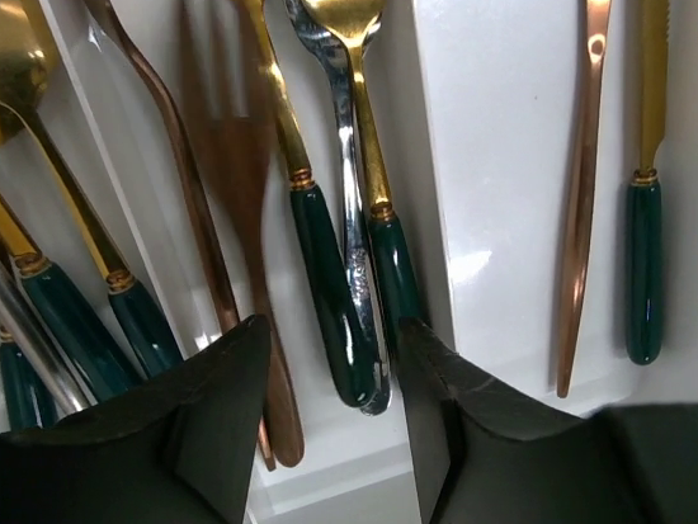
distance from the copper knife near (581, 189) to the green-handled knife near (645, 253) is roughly 3.9 cm
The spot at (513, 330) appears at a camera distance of 19.9 cm.
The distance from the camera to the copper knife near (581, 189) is 17.8 cm.
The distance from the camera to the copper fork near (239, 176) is 14.7 cm.
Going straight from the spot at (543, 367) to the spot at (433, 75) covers 13.0 cm.
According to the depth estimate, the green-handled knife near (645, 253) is 18.9 cm from the camera.
